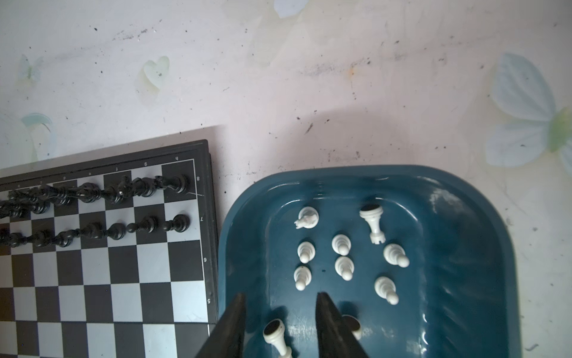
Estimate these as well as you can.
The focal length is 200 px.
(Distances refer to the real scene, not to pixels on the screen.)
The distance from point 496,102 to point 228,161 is 23.3cm.
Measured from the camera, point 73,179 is 22.0cm away.
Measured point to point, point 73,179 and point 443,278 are 36.4cm apart.
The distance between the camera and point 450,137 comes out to 16.6cm.
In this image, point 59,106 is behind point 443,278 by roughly 10.4cm.
